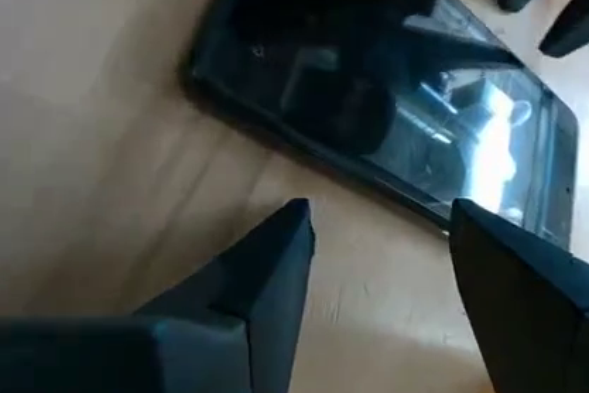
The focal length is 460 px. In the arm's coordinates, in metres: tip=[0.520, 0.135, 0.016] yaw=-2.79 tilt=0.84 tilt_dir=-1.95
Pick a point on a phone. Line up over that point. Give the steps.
Phone: pixel (379, 132)
Spot straight below the gripper: (366, 224)
Offset right in the picture ~ -0.001 m
Offset up in the picture ~ 0.023 m
Picture right, in the arm's axes = (cos(yaw), sin(yaw)) = (cos(-2.79), sin(-2.79)) = (-0.939, -0.344)
Picture up, in the arm's axes = (-sin(yaw), cos(yaw)) = (0.344, -0.939)
Move = offset right * picture right + offset up * picture up = -0.001 * (-0.939, -0.344) + 0.023 * (0.344, -0.939) = (0.009, -0.021) m
New position = tip + move = (0.520, 0.135) + (0.009, -0.021) = (0.529, 0.114) m
Length of the move = sqrt(0.009**2 + (-0.021)**2) = 0.023 m
Lined up to begin with (within 0.02 m)? 0.023 >= 0.02, so no
